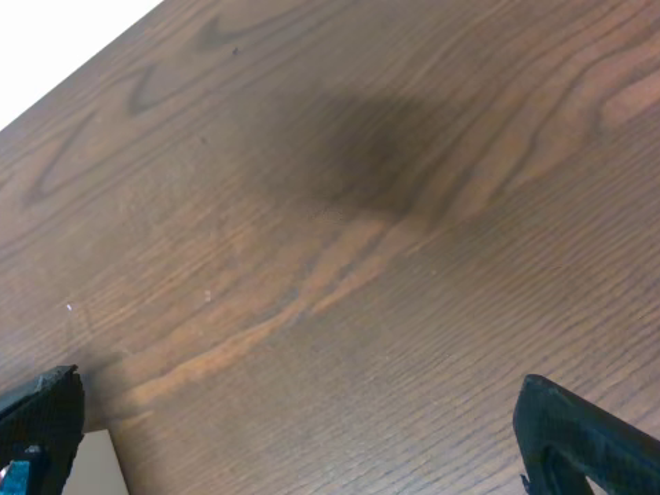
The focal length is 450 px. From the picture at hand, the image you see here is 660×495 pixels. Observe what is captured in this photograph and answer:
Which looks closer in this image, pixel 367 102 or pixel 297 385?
pixel 297 385

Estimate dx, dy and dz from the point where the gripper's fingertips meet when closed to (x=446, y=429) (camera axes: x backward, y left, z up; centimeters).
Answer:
(-17.8, -7.7, -7.5)

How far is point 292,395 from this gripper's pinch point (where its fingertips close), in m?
0.217

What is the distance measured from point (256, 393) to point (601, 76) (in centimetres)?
31.1

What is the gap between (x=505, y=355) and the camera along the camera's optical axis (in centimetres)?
27.5

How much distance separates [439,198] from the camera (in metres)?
0.308

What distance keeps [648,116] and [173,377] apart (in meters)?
0.361

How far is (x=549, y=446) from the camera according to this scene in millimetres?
87

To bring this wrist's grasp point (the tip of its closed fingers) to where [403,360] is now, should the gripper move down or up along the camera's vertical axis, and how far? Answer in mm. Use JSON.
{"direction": "down", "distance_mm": 38}

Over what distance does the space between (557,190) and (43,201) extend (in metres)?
0.435

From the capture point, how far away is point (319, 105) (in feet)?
1.155

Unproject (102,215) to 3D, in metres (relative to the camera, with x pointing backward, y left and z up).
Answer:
(-0.384, 0.204, 0.029)

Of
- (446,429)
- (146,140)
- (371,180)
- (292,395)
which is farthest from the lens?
(146,140)

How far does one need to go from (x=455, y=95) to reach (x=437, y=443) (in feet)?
0.763

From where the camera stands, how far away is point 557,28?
1.042ft

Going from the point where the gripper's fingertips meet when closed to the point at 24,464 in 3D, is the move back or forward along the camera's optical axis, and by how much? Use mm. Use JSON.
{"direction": "back", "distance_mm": 21}

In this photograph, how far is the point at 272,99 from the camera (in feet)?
1.200

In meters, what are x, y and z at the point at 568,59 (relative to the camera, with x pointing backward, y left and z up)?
(-0.310, -0.159, 0.126)

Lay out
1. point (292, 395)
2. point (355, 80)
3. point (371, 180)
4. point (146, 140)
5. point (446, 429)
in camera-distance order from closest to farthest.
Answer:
1. point (446, 429)
2. point (292, 395)
3. point (371, 180)
4. point (355, 80)
5. point (146, 140)

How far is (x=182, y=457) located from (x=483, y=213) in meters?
0.267

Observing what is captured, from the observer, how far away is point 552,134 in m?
0.300

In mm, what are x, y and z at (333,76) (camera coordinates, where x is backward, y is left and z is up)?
(-356, -2, 136)

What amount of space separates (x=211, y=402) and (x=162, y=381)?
0.044m

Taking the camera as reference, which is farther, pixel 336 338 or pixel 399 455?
pixel 336 338

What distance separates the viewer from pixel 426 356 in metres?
0.285

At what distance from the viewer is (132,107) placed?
40.6 cm
